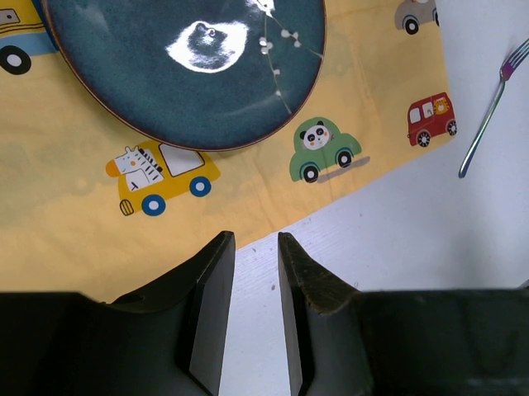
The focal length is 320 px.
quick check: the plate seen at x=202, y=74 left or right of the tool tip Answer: left
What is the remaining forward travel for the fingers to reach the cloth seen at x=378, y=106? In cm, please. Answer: 22.4 centimeters
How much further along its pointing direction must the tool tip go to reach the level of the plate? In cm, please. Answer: 16.8 centimeters
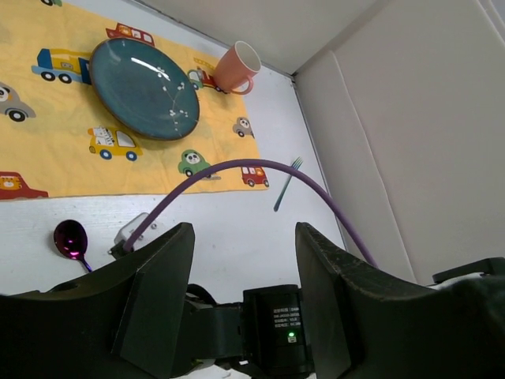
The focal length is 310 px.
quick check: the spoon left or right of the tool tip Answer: left
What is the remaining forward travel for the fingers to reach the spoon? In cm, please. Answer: 13.0 centimeters
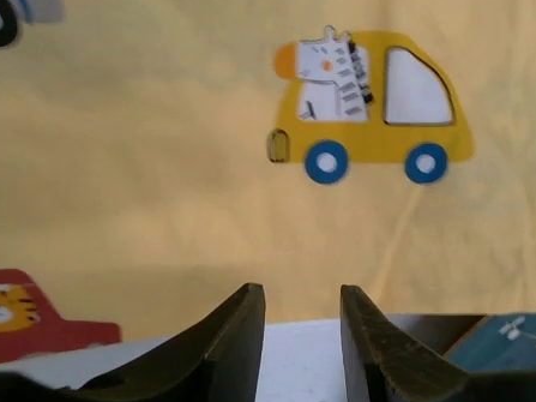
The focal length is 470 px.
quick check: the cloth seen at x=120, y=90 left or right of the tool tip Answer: left
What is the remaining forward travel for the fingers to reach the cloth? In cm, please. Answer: 6.2 centimeters
